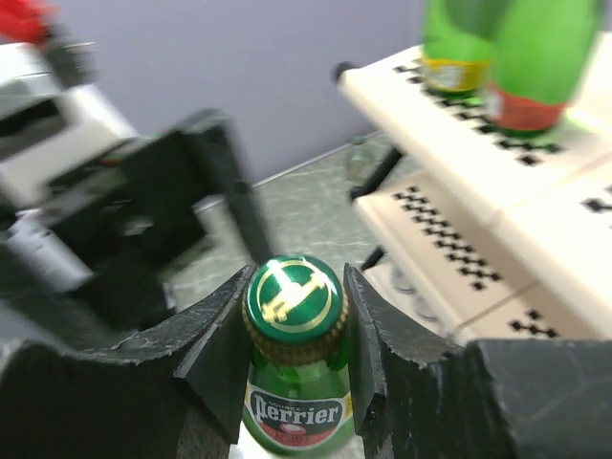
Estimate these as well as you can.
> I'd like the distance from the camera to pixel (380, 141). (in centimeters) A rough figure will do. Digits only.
97
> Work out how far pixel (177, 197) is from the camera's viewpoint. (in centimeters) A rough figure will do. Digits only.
21
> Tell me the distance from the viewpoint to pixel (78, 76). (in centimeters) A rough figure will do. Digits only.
16
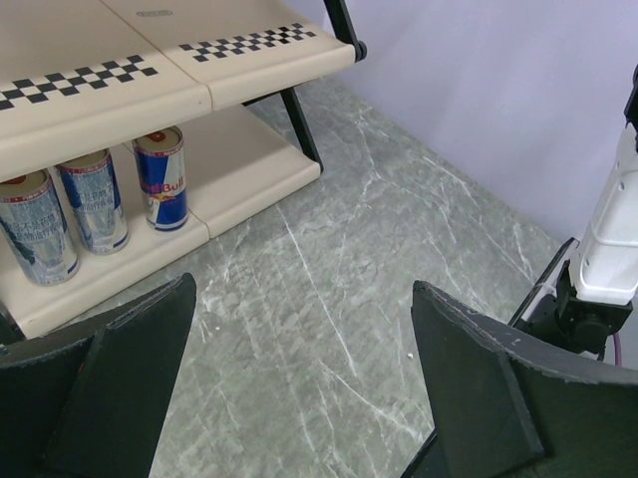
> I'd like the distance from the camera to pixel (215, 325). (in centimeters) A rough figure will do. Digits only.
47
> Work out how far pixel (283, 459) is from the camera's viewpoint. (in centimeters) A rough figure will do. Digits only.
39
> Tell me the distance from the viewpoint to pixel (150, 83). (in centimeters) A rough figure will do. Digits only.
35
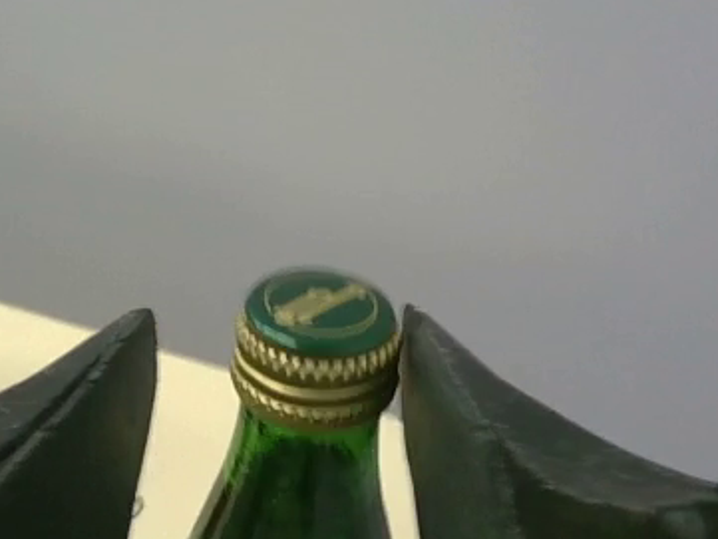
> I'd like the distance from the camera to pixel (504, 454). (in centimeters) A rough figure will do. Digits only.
8
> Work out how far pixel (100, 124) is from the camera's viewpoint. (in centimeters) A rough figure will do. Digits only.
48
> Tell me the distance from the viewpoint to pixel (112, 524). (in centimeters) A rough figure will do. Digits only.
12
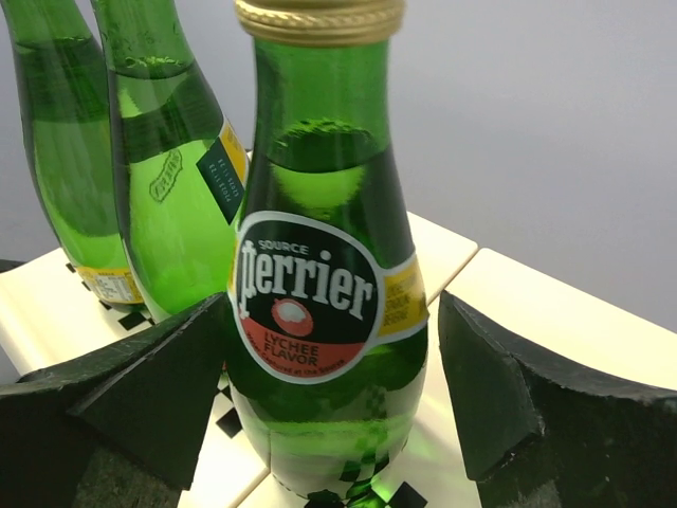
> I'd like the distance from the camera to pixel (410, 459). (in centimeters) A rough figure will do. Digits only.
18
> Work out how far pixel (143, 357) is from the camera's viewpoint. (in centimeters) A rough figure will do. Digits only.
9
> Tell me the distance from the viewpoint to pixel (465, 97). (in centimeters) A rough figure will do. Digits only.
37
